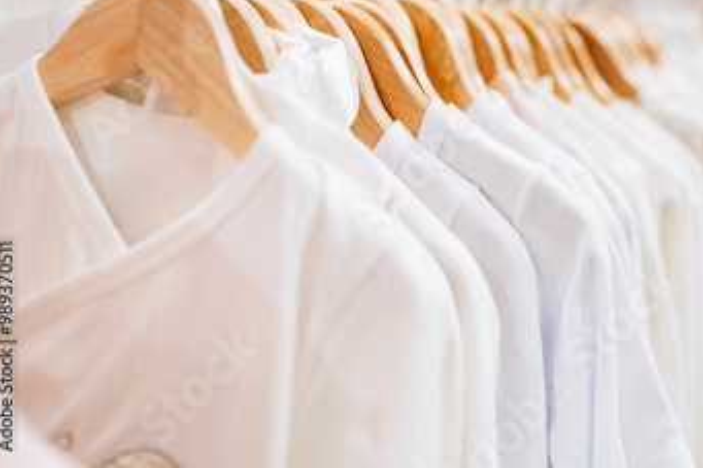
Depth estimate for the wooden hanger at (157, 52), please. Give it in meters. A rough figure will do.
That's 0.87 metres.
